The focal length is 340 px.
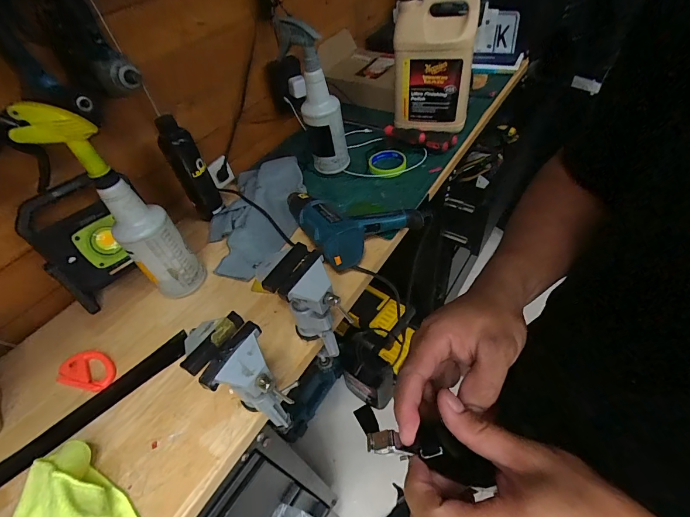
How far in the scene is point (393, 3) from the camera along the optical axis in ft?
3.645

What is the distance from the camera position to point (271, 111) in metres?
0.886

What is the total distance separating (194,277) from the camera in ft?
2.014

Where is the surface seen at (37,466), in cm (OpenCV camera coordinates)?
(-38.0, 25.7, 42.4)

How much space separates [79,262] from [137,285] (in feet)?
0.311

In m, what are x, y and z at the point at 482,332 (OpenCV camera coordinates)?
(0.097, 0.052, 0.242)

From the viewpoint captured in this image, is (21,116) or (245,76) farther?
(245,76)

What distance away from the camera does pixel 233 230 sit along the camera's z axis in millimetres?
700

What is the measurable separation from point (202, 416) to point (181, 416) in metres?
0.032

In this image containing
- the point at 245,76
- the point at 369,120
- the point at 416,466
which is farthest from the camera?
the point at 369,120

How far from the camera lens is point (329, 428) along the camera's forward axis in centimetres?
115.5

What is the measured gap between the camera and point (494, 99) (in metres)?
0.924

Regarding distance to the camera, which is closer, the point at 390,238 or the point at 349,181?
the point at 390,238

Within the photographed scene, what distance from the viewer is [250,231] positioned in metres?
0.702

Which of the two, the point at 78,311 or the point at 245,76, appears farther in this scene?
the point at 245,76

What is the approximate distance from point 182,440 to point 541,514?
441 mm

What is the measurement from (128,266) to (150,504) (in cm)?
38.9

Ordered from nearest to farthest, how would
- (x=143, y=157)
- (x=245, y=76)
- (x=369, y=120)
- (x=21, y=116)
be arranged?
(x=21, y=116) → (x=143, y=157) → (x=245, y=76) → (x=369, y=120)

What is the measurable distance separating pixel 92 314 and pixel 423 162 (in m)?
0.722

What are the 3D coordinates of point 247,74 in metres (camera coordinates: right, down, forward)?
(-0.233, -0.438, 0.815)

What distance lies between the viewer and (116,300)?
0.620 metres

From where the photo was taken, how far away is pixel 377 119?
3.054 ft

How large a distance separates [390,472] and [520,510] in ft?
3.595
